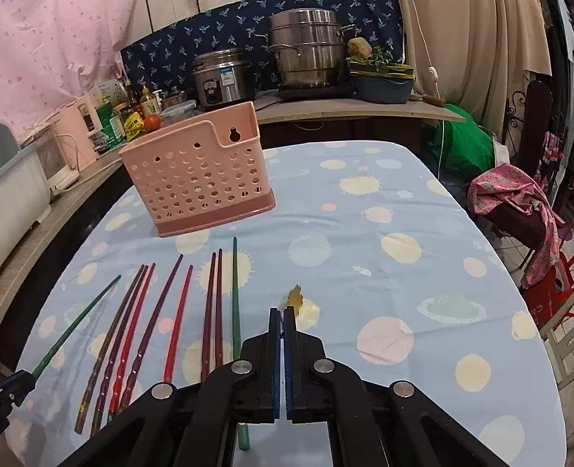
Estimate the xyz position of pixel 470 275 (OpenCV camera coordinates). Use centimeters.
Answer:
(19.5, 4.1, 21.8)

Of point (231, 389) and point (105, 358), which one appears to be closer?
point (231, 389)

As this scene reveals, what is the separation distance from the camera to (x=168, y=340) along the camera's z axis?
216mm

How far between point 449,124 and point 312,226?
845mm

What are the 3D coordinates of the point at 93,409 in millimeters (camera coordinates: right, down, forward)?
(-196, 171, 152)

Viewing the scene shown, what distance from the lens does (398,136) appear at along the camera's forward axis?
32.03 inches

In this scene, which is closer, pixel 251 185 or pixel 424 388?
pixel 424 388

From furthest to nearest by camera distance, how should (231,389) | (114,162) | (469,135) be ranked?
(469,135)
(114,162)
(231,389)

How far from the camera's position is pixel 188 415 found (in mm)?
56

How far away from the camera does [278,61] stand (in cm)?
79.5

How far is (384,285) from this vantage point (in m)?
0.23

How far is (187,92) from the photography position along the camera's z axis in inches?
41.15

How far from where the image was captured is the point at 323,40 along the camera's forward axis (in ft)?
2.31

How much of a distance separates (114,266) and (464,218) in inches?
20.09

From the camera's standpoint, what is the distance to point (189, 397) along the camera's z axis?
0.06 metres

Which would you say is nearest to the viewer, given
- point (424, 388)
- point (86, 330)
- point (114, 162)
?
point (424, 388)

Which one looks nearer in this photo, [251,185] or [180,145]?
[180,145]

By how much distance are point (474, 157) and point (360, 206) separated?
0.81m

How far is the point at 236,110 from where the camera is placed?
319 mm

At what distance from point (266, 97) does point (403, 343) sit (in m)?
1.10

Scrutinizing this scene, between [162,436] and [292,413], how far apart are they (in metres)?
0.04

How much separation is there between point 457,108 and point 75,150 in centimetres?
155.9

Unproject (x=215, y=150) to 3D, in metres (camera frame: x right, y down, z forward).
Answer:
(-0.086, -0.102, 0.291)
